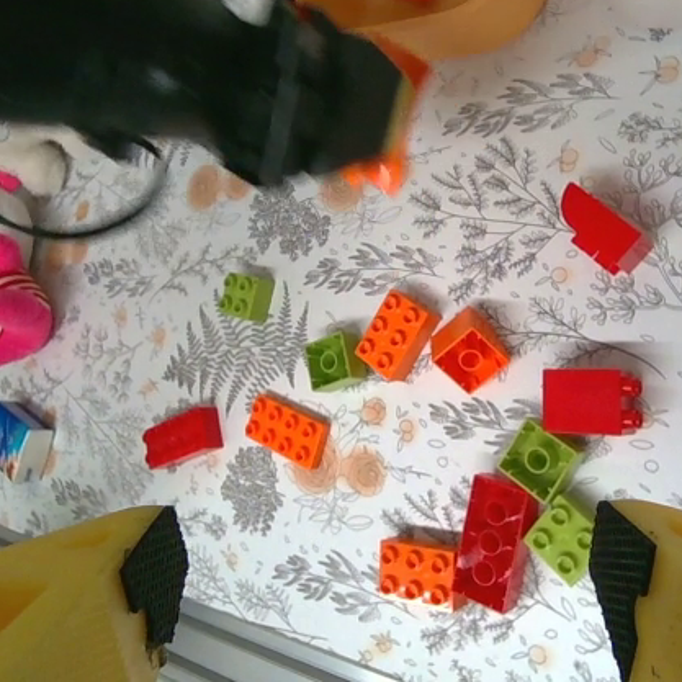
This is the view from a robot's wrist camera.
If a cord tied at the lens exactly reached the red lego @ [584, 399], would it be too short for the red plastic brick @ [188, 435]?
yes
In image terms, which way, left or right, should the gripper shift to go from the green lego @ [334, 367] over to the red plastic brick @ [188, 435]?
left
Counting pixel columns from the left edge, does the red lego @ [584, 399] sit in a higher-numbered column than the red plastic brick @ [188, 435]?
yes
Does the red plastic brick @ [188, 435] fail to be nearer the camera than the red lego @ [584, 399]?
yes
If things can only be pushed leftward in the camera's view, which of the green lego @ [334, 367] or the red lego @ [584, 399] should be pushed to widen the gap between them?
the green lego
